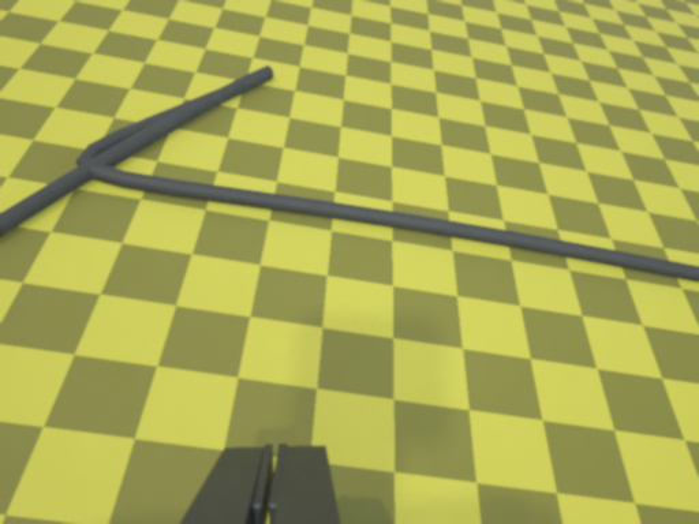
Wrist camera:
- Find the gripper displacement, left-right and up-down in the camera view, that aligns it with the point at (37,183).
- 7.5 centimetres to the left; 4.1 centimetres up
- Before grasping the point at (605,426), should you move the gripper right? (Y/N)
- Y
- State the distance between the gripper fingertips and the point at (283,378).
- 4.5 centimetres
- How deep is the point at (37,183) relative to the fingertips, in the gripper's pointing direction?
- 8.8 centimetres
